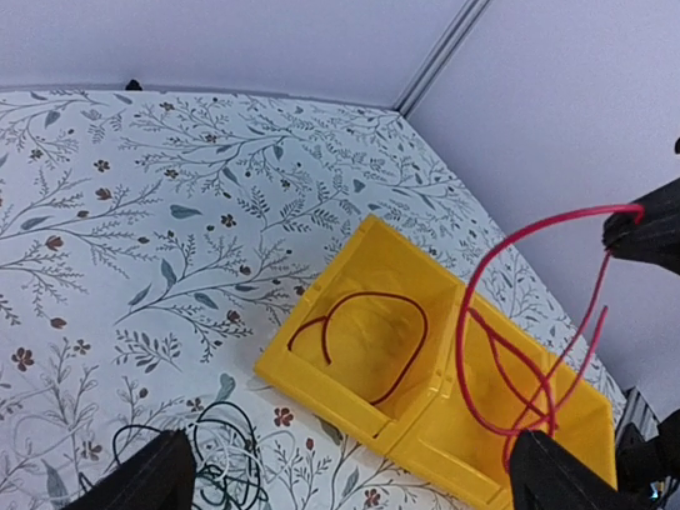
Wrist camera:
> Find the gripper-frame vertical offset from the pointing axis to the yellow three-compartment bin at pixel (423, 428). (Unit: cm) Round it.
Down 17 cm.
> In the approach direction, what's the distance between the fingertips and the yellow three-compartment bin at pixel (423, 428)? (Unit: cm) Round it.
14 cm.
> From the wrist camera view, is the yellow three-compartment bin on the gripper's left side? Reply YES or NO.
NO.
